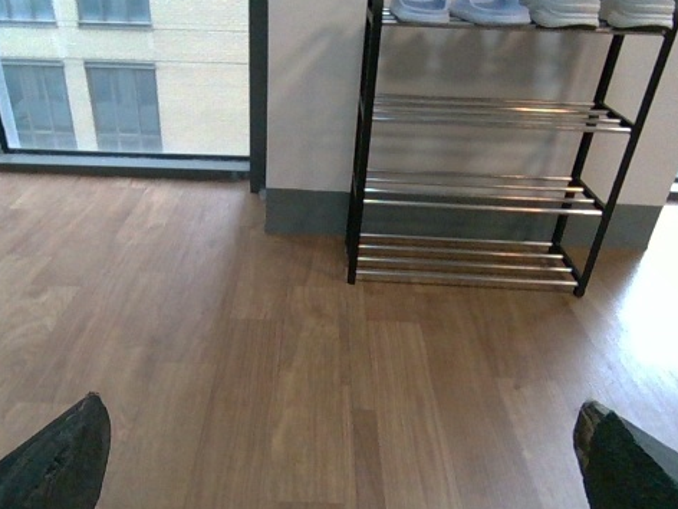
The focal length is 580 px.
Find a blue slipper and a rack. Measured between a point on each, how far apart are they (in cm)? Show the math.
Blue slipper: at (489, 2), depth ≈ 98.8 cm
Rack: at (379, 256), depth ≈ 121.4 cm
Offset in the image plane ≈ 45.5 cm
Depth offset = 121.4 − 98.8 = 22.6 cm
Total distance = √(offset in the image plane² + depth offset²) = √(45.5² + 22.6²) = 50.8 cm
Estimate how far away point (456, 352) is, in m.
0.928
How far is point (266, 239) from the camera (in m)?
1.270
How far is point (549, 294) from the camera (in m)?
1.084
